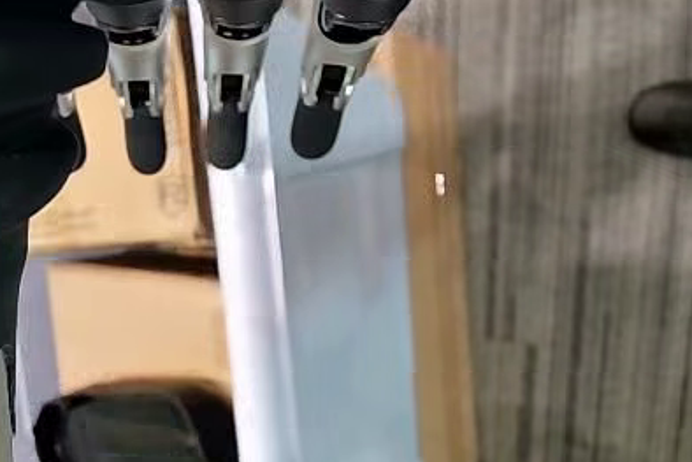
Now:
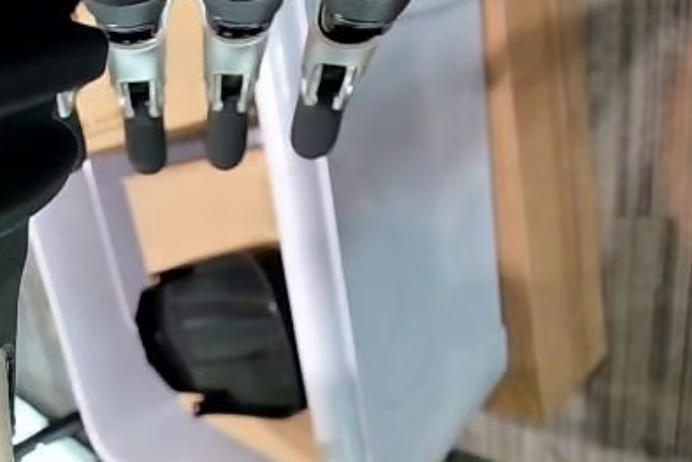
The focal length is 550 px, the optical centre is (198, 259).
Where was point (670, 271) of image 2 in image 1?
[531, 392]
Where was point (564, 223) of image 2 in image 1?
[446, 344]
